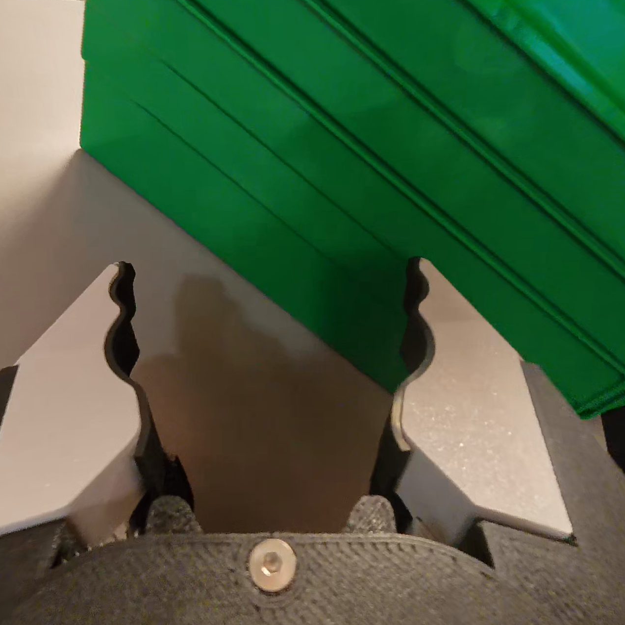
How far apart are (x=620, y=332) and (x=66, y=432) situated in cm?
19.2

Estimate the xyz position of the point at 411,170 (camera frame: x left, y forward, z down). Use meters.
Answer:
(-0.036, 0.152, -0.054)

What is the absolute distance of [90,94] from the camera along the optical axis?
0.581 ft

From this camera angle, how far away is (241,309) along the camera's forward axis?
21.0 cm

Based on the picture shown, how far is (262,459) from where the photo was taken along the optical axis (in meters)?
0.17

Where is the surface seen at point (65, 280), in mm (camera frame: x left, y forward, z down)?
(107, 159, -14)

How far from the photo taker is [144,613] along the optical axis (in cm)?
4.5

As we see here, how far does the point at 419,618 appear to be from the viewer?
4.9 cm

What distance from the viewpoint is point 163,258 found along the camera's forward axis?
197 mm

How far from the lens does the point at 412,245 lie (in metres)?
0.17

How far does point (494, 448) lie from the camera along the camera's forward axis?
0.07m

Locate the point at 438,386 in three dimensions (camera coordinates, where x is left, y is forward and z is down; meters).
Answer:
(-0.025, 0.085, 0.015)

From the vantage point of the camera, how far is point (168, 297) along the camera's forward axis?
7.33 inches

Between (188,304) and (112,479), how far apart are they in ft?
0.44

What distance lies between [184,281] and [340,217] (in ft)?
0.28
